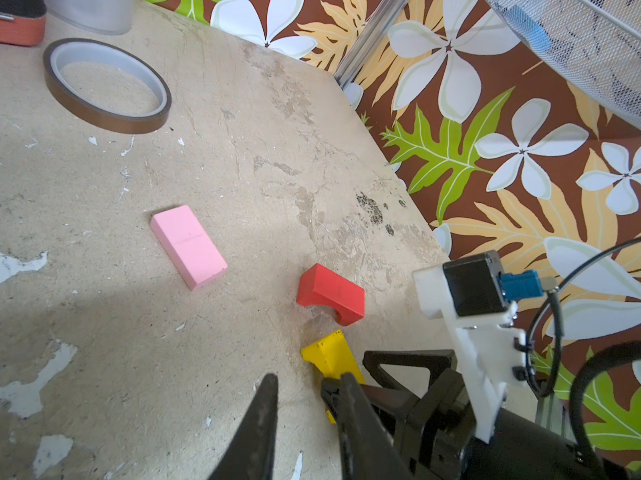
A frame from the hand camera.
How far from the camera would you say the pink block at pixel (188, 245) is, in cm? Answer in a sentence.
From where the picture was taken, the pink block at pixel (188, 245) is about 20.6 centimetres away.
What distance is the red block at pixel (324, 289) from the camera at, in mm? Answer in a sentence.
In camera coordinates, the red block at pixel (324, 289) has a depth of 245 millimetres.
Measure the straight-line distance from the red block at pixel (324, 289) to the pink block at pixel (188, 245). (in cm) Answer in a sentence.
The red block at pixel (324, 289) and the pink block at pixel (188, 245) are 11.9 centimetres apart.
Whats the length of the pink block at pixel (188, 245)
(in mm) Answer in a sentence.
From one end to the other, the pink block at pixel (188, 245) is roughly 63 millimetres.
